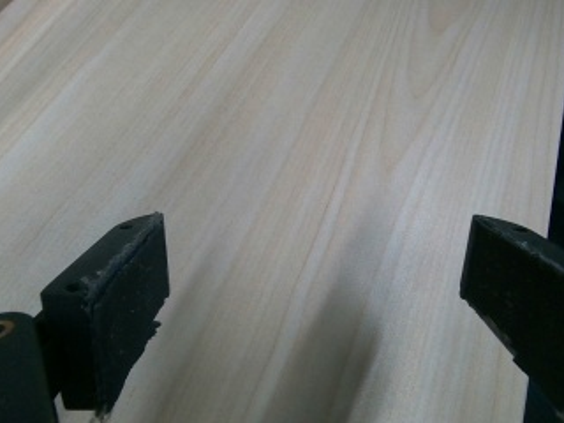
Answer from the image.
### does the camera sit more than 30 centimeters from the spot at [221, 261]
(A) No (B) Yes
(A) No

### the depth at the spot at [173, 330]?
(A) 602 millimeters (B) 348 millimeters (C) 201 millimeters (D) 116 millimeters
(D) 116 millimeters

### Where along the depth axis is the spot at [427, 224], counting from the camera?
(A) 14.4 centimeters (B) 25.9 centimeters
(A) 14.4 centimeters

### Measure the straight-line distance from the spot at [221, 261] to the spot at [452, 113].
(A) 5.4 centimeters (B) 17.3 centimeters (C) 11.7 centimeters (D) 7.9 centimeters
(C) 11.7 centimeters

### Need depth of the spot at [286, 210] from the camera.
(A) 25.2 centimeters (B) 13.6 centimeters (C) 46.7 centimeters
(B) 13.6 centimeters

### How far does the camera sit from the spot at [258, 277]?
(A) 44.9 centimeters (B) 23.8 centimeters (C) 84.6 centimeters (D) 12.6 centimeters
(D) 12.6 centimeters

